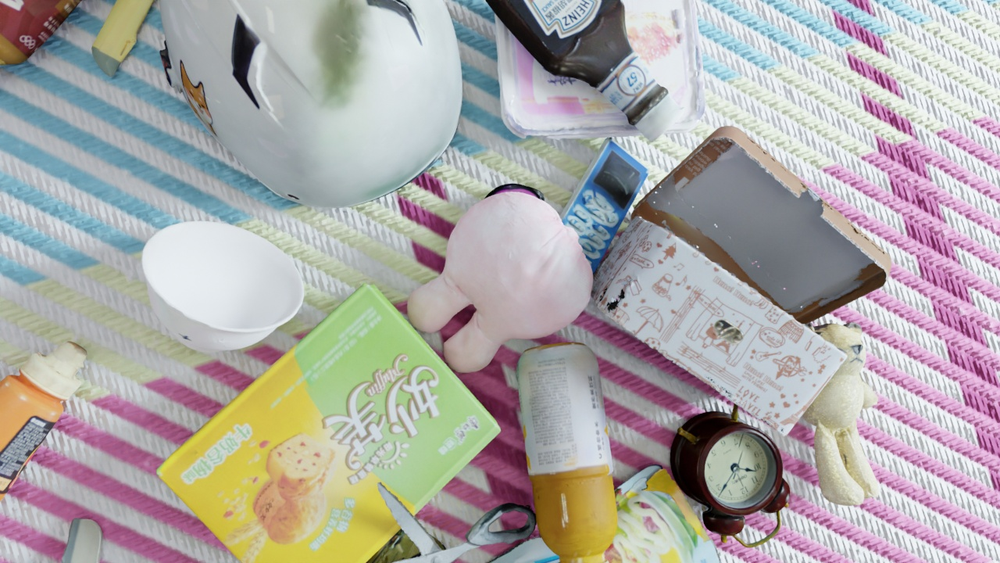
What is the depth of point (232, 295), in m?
0.521
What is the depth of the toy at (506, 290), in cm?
57.6
